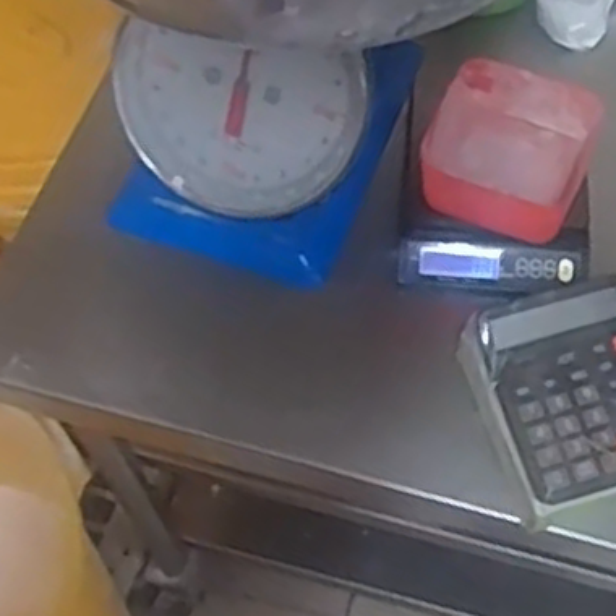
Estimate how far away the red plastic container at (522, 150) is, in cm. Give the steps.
Edge pixels: (429, 123), (585, 176)
Actual size ≈ 13.5 cm
Size in pixels = √((585 - 429)² + (176 - 123)²) = 165 px
Focal length ≈ 1040 px
Distance = focal length · actual size / size in pixels = 1040 · 13.5 / 165 = 85.1 cm
